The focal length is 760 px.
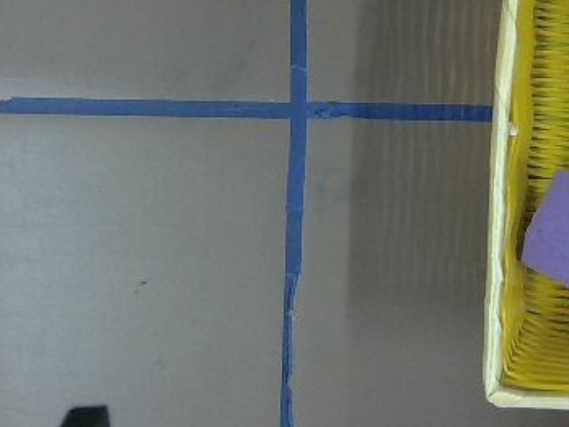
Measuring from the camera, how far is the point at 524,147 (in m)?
0.430

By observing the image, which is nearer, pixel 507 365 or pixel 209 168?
pixel 507 365

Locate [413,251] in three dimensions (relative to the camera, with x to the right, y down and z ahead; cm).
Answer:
(8.0, 2.3, 47.4)

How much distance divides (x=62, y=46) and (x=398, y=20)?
202mm

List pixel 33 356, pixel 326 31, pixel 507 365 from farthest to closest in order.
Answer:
pixel 33 356 → pixel 326 31 → pixel 507 365

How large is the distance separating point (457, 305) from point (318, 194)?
112mm

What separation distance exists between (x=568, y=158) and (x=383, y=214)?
0.115 m

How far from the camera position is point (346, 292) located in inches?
18.85

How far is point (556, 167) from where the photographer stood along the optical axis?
0.453 meters

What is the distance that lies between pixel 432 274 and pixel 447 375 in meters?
0.067

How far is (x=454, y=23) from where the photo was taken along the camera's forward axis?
44.7 cm

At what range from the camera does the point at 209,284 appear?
0.477 m

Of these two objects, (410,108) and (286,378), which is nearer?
(410,108)

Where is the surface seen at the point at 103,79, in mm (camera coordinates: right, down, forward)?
(-109, -81, 451)

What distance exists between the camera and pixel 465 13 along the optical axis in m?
0.446

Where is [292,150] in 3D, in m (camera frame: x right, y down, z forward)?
(0.005, -0.038, 0.461)

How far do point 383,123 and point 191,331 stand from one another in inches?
6.97

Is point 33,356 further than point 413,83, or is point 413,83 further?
point 33,356

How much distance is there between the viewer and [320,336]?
0.484 metres

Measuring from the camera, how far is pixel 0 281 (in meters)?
0.476

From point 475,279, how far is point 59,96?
0.917 ft

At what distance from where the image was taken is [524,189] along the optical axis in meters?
0.441

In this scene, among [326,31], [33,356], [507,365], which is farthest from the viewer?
[33,356]
